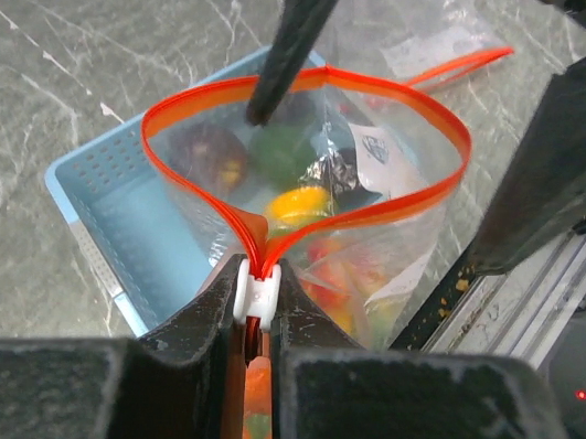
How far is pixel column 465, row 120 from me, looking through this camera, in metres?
0.539m
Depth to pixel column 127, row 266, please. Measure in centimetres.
42.6cm
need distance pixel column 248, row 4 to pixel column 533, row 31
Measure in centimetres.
40.0cm
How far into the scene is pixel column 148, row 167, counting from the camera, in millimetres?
472mm
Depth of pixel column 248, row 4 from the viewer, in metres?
0.588m
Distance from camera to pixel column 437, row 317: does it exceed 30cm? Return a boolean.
True
